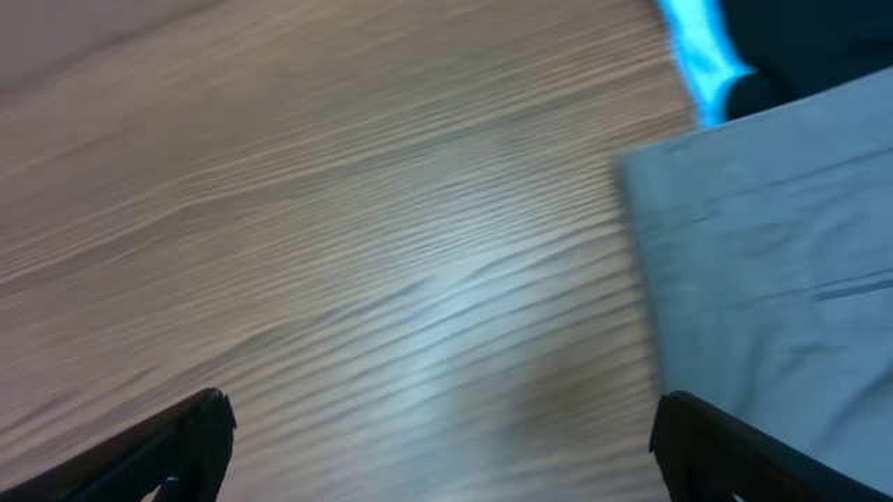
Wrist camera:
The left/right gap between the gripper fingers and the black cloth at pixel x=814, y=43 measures 201 mm right.
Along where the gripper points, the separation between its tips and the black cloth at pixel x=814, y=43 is 198 mm.
